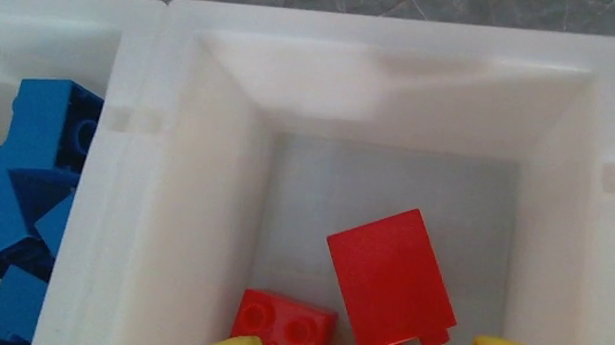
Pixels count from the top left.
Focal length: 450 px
For the red lego located at (390, 282) to get to the blue lego located at (52, 226), it must be dragged across the image to the left.
The vertical direction in the picture that takes the red lego located at (390, 282) to the blue lego located at (52, 226) is up.
